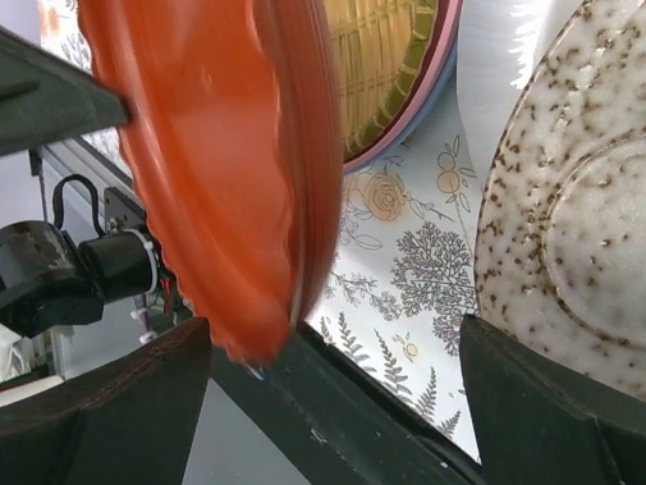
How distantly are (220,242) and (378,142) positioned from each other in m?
0.09

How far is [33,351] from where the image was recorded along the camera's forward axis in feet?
3.07

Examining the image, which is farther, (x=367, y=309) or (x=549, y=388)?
(x=367, y=309)

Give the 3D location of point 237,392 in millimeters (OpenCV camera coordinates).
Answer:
(-77, 135, 451)

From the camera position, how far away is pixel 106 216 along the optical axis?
55.1cm

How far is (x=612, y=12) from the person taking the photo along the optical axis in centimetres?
15.3

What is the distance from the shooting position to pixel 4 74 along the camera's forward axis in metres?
0.21

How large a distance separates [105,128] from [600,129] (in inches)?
7.62

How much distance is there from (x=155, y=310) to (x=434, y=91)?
1.365ft

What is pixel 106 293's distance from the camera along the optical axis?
448mm

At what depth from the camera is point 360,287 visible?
31.0cm

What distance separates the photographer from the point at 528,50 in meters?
0.17

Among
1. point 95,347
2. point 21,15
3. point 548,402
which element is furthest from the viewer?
point 95,347

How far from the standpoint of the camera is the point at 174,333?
0.417 ft

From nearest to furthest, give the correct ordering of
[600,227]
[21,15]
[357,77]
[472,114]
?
[600,227] → [472,114] → [357,77] → [21,15]

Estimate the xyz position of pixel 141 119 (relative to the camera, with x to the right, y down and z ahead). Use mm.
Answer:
(-78, -52, 219)

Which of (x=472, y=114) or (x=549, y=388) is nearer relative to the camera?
(x=549, y=388)

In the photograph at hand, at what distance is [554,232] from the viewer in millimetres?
165

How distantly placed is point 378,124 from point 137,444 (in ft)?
0.56

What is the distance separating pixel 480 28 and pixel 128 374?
0.16m

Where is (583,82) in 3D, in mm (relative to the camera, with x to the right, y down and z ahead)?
(83, -51, 159)

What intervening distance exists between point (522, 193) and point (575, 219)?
1.9cm

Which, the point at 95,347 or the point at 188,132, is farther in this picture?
the point at 95,347
